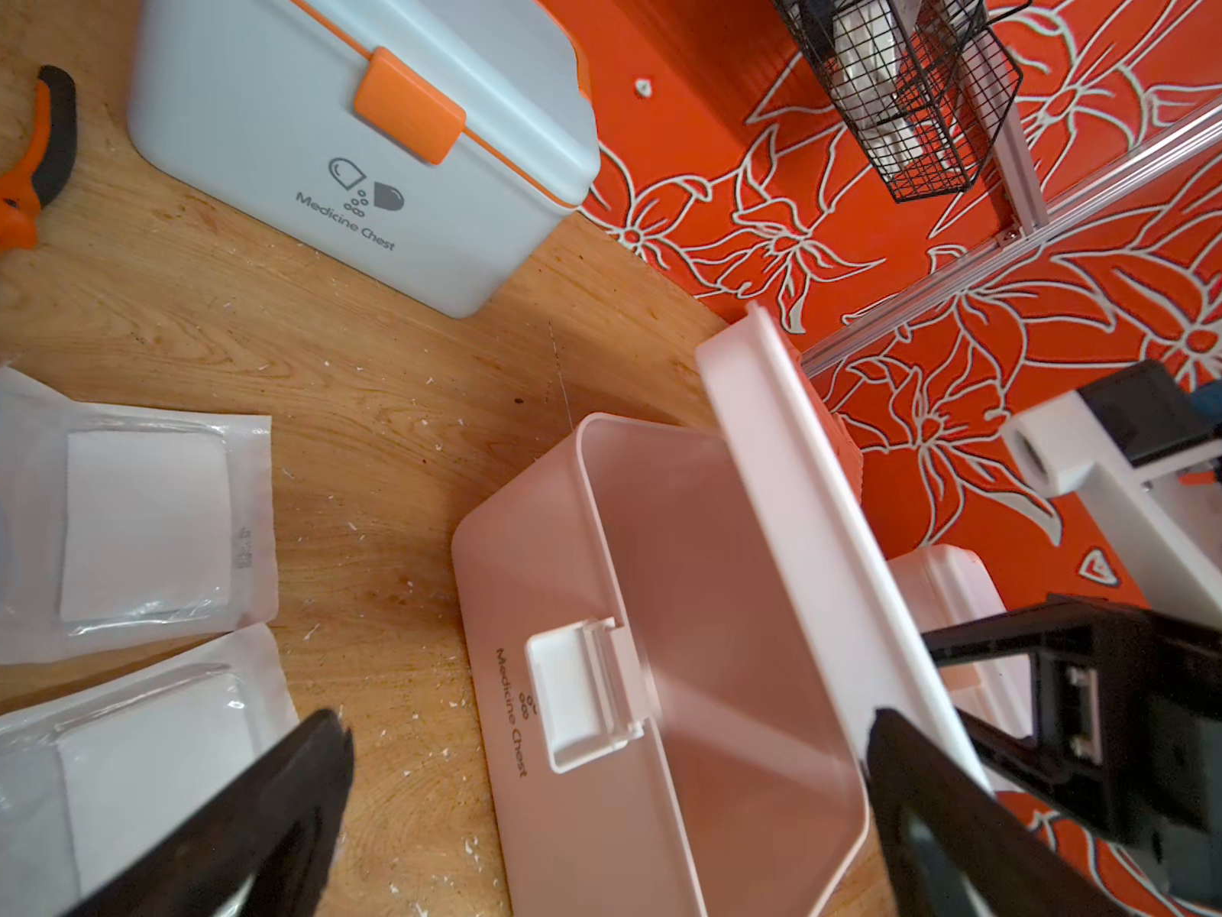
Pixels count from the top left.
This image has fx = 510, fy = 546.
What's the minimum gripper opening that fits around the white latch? 0.041 m
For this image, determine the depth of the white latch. 0.194 m
